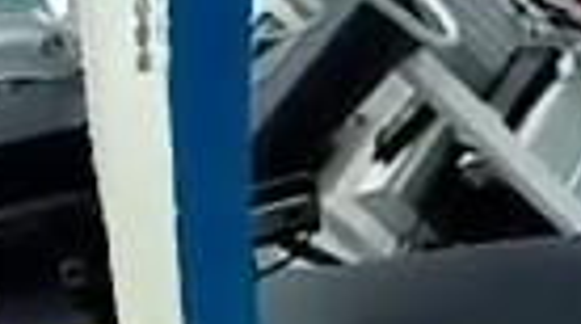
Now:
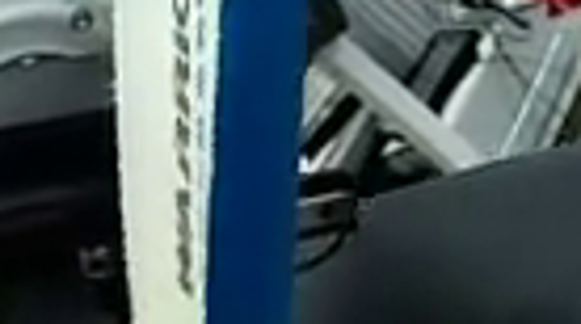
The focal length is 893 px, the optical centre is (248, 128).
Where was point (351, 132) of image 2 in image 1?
[425, 143]
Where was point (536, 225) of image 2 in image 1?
out of view
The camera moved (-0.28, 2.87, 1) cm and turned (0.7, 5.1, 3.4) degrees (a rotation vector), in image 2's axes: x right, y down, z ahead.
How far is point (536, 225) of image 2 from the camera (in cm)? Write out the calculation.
Same point in image 1: out of view, so can't triangulate
Estimated depth ≈ 28.0 cm
